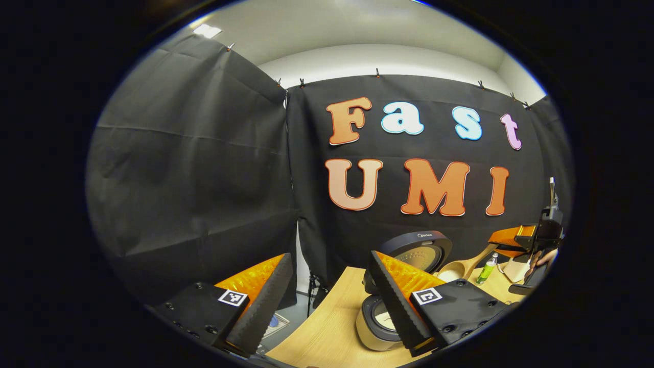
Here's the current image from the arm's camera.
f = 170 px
- If I'm looking through this camera, how far away is pixel x=212, y=122?
- 471 mm.
- Does the gap between the lens and pixel x=328, y=220 exceed 2000 mm? Yes or no?
- No.
- Give me the depth of pixel x=316, y=269.
- 1048 mm.
- What's the camera's distance to pixel x=275, y=68?
- 1050 mm.
- Which has more distance from the camera: pixel x=211, y=187 or pixel x=326, y=284?
- Pixel x=326, y=284.
- Depth reading at pixel x=317, y=296?
- 1067 mm.
- How far from pixel x=328, y=220 is pixel x=317, y=296?
- 793 mm.
